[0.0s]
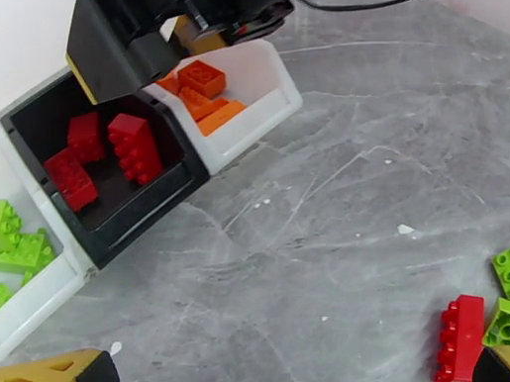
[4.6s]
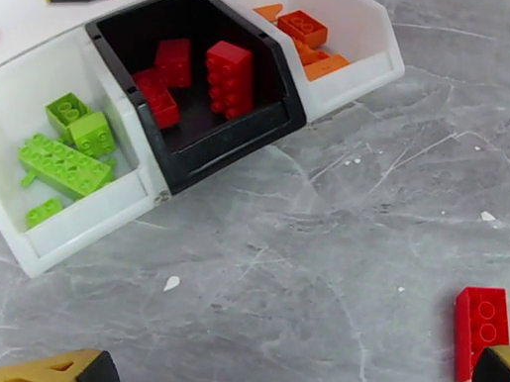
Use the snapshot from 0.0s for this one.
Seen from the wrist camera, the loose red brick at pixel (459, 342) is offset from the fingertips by 4.2 in right.
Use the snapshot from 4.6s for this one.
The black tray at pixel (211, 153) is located 8.7 in from the end effector's fingertips.
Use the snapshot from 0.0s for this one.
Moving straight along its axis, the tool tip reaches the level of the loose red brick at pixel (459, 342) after 4.1 in.
